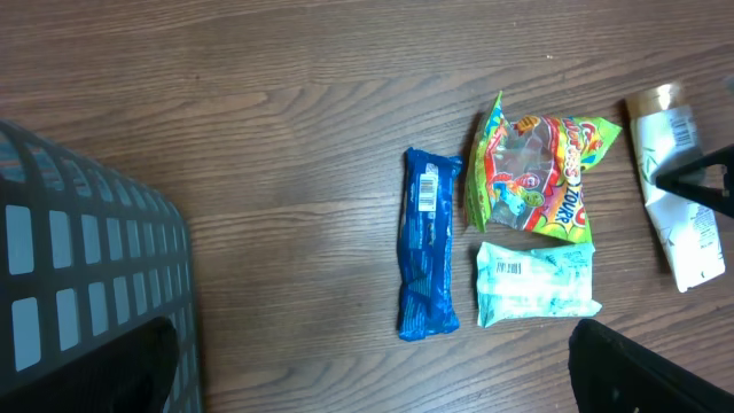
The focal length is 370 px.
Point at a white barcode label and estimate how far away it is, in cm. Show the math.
Position in the image: (427, 179)
Opposite edges: (426, 212), (428, 174)
Span in pixels = sqrt((428 - 426)^2 + (212 - 174)^2) = 38 px
Physical span: about 3.7 cm
Depth = focal length * physical span / span in pixels = 370 * 3.7 / 38 = 36.0 cm
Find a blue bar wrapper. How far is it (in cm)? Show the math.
Position in the image: (429, 319)
Opposite edges: (428, 334), (430, 154)
Span in pixels = sqrt((430 - 428)^2 + (334 - 154)^2) = 180 px
Physical span: about 17.6 cm
Depth = focal length * physical span / span in pixels = 370 * 17.6 / 180 = 36.2 cm
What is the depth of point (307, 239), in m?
0.382
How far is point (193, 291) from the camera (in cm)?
36.2
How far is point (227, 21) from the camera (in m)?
0.391
